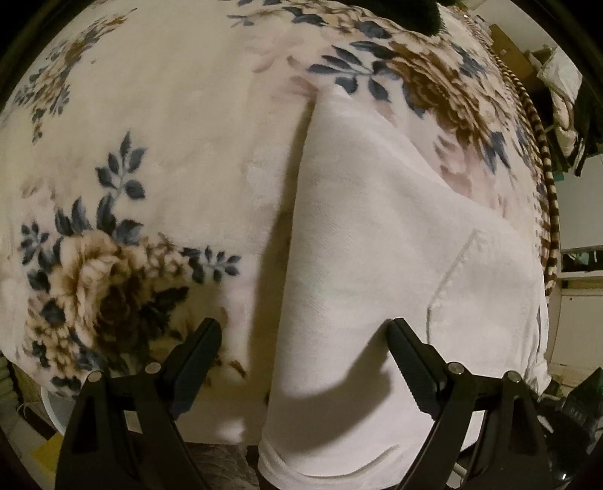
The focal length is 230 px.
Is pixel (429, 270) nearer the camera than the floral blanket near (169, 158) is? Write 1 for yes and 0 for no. 0
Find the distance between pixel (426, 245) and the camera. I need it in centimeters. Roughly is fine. 13 cm
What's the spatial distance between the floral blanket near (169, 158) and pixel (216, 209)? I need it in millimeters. 44 mm
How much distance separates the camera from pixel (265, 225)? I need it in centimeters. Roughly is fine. 12 cm
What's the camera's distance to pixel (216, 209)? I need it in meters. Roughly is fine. 0.12 m
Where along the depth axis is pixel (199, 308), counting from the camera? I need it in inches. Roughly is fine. 5 in
